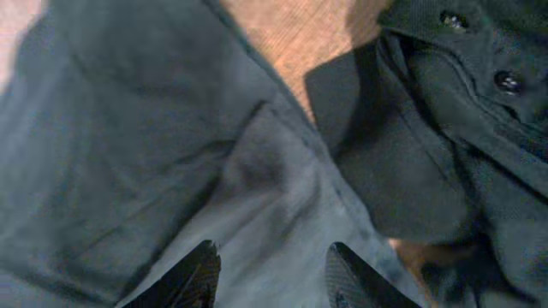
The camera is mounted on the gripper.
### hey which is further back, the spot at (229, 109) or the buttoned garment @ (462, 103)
the spot at (229, 109)

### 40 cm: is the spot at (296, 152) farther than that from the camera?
no

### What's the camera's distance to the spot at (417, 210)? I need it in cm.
approx. 13.6 cm

